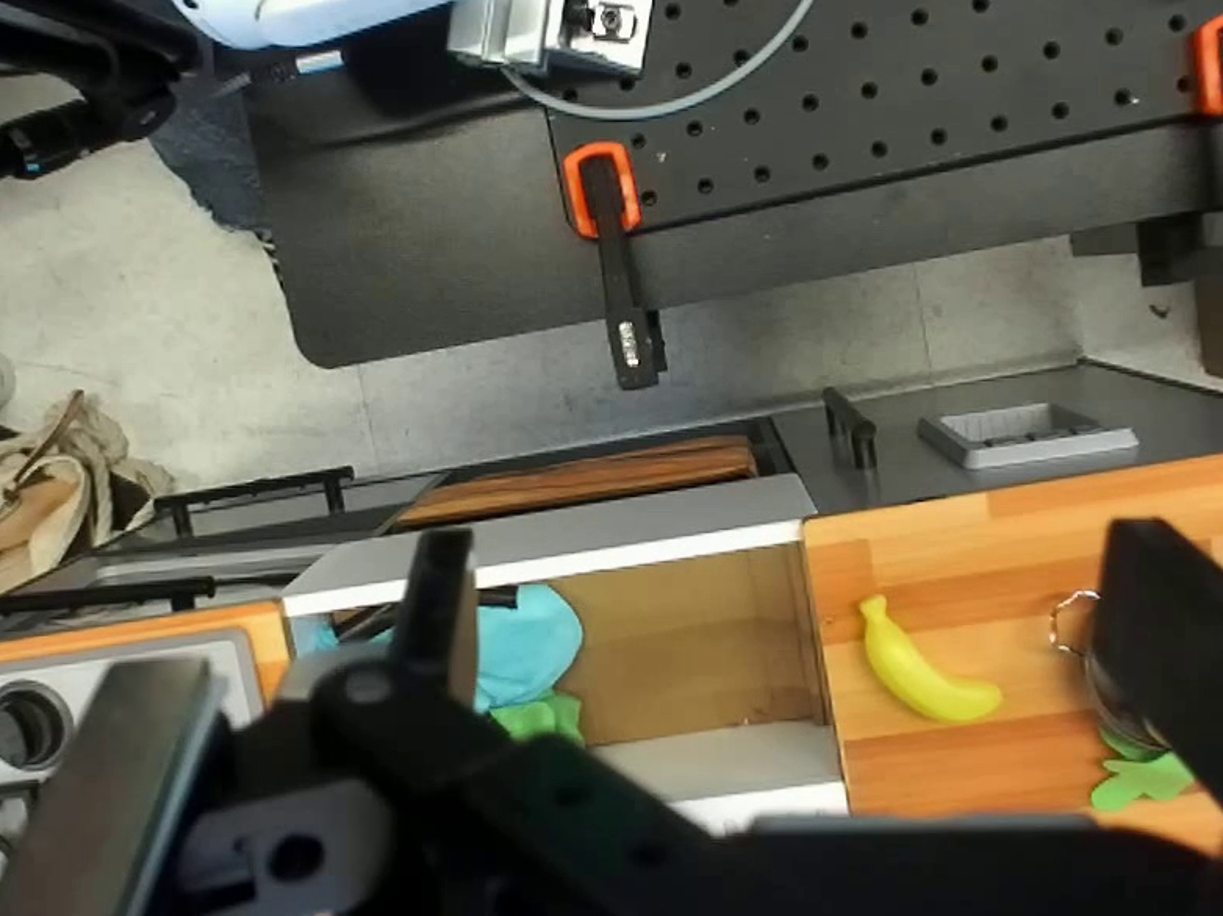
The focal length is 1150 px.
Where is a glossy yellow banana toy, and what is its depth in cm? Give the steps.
Pixel: (948, 697)
Edge pixels: (865, 627), (980, 718)
Span in pixels = √((980 − 865)² + (718 − 627)²) = 147 px
Actual span ≈ 8.2 cm
Distance = focal length × actual span ÷ span in pixels = 1150 × 8.2 ÷ 147 = 64.1 cm
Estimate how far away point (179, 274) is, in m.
1.351
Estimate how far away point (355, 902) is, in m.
0.108
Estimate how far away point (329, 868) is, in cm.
10.6
